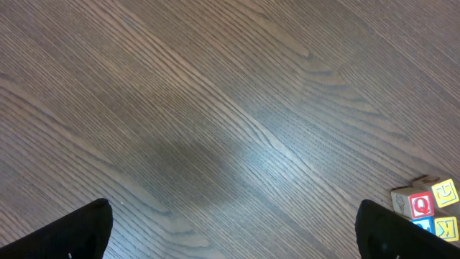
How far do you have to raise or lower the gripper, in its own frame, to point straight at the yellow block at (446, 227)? down: 16.8 centimeters
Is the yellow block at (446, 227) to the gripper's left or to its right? right
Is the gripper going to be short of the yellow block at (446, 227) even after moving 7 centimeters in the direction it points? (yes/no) yes
